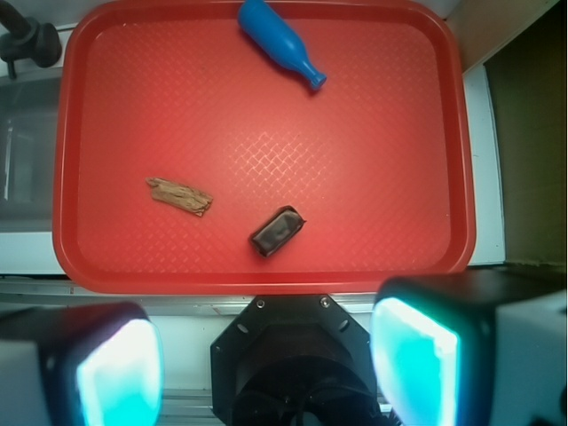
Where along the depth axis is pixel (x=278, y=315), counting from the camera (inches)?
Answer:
10.3 in
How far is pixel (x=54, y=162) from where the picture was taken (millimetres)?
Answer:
264 mm
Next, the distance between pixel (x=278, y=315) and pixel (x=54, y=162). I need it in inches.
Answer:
9.9 in
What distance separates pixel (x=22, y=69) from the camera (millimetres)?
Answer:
283 mm
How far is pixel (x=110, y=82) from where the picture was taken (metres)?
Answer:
0.282 m
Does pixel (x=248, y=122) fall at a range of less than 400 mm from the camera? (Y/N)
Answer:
Y
